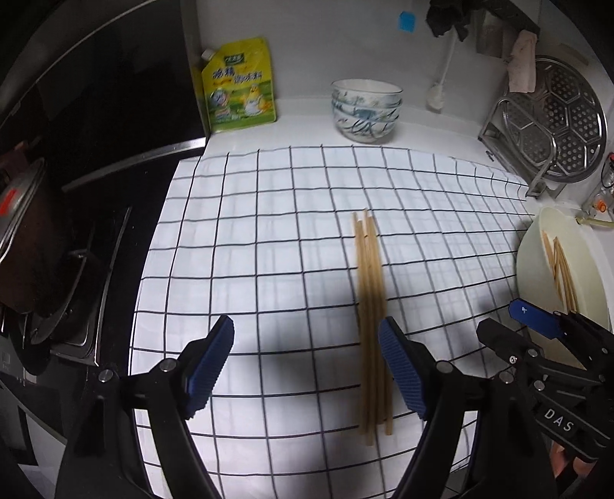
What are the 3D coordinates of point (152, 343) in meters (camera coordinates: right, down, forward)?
(-0.149, 0.084, 0.182)

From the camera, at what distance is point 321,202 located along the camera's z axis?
28.5 cm

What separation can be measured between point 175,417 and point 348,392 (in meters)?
0.167

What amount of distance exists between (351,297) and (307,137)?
286 mm

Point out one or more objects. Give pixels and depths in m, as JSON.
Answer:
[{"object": "checked cloth", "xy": [269, 230], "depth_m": 0.261}]

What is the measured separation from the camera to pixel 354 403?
17.3 centimetres

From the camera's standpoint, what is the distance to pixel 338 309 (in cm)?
21.8

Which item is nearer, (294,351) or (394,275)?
(294,351)

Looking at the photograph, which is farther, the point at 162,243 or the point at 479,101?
the point at 479,101

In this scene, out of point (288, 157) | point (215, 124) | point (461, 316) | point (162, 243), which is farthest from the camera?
point (215, 124)

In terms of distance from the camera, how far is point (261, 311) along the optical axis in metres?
0.214

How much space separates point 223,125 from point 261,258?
29.8 centimetres

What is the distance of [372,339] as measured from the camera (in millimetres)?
202

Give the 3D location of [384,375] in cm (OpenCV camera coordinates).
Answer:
(7.1, 10.7, 18.5)

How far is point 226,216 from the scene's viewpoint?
0.269 m

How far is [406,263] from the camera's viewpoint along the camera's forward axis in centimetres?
24.7

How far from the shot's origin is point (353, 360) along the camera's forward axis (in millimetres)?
194

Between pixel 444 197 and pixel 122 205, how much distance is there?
1.659 ft
